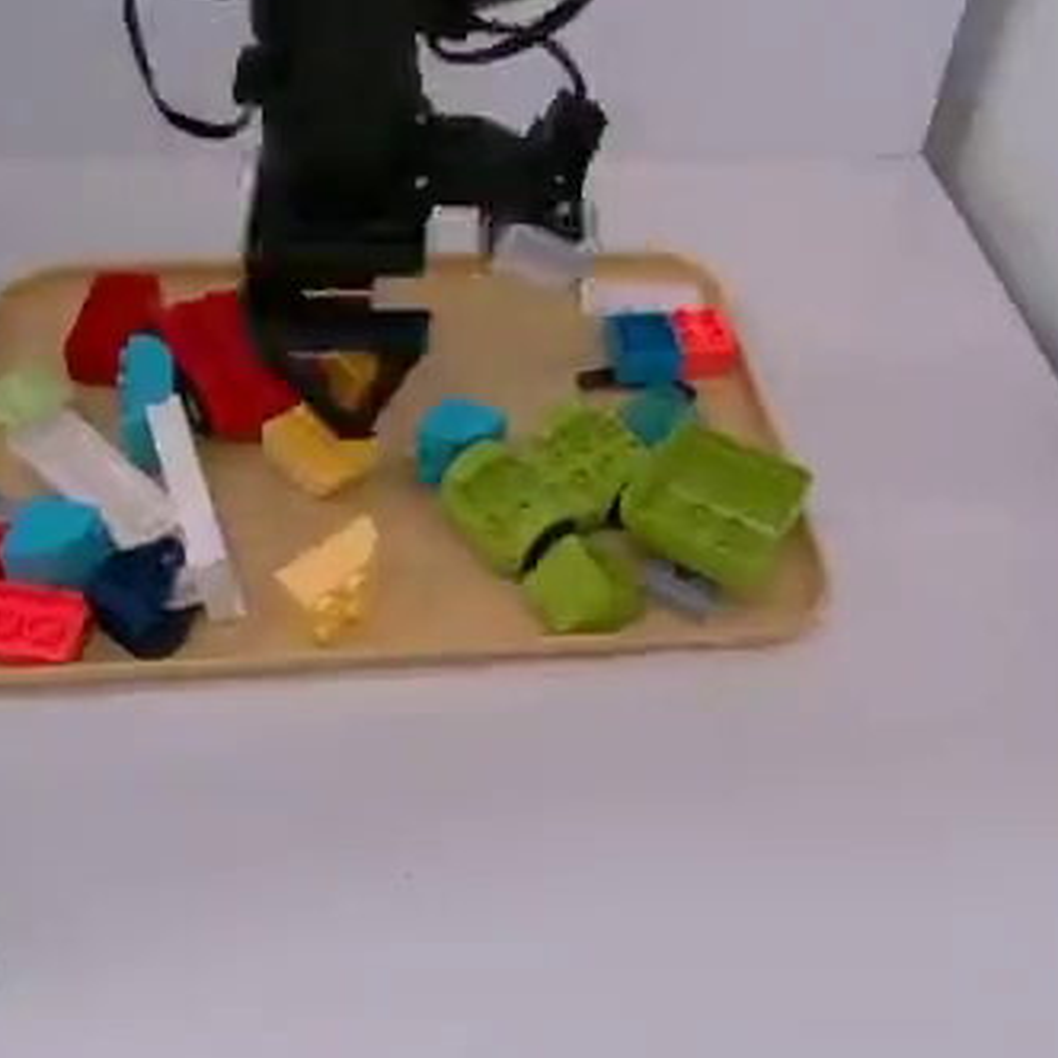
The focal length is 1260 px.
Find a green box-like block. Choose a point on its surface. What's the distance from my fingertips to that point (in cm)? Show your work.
Where the fingertips would meet: pixel (556, 880), depth ≈ 9.5 cm
Green box-like block: pixel (717, 500), depth ≈ 53.6 cm
Forward = object depth - fingertip depth = 53.6 - 9.5 = 44.1 cm
Right of the fingertips ≈ 7.2 cm
Down from the fingertips ≈ -0.1 cm
Distance = sqrt(forward^2 + right^2 + down^2) = sqrt(44.1^2 + 7.2^2 + (-0.1)^2) = 44.7 cm
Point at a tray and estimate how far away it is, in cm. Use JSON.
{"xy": [513, 343], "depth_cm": 65.2}
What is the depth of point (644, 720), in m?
0.491
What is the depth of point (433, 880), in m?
0.435
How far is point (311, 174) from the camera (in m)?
0.446
